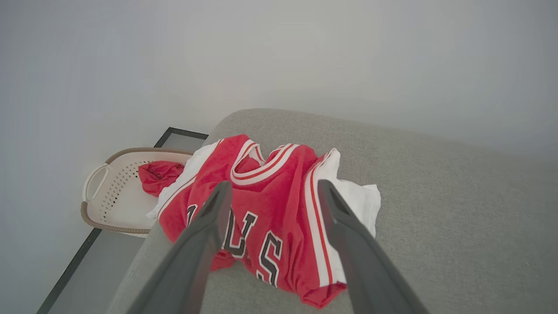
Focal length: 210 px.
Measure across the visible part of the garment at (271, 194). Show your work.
Actual size ≈ 14.5 cm
Edge pixels: (245, 267), (290, 144)
Size in the image = √((290 − 245)² + (267 − 144)²) = 131 px
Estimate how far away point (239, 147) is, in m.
0.286
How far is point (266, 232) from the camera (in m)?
0.207
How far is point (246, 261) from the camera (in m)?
0.212
